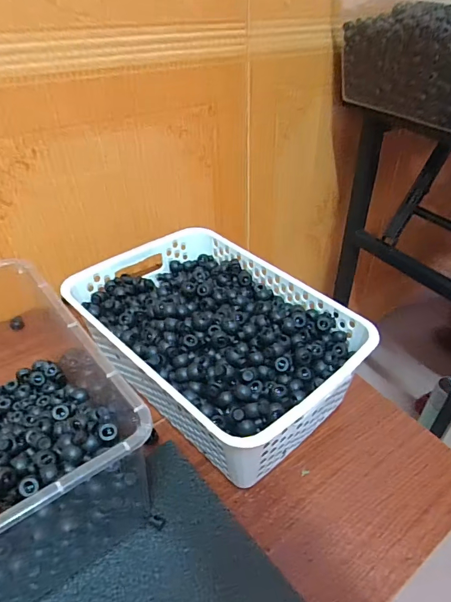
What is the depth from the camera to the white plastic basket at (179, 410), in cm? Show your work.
Edges: (87, 267), (286, 459)
Real size across the line of sight ≈ 31.8 cm
Apparent size = √((286 - 87)² + (459 - 267)²) = 277 px
Focal length ≈ 410 px
Distance = focal length × real size / apparent size = 410 × 31.8 / 277 = 47.1 cm
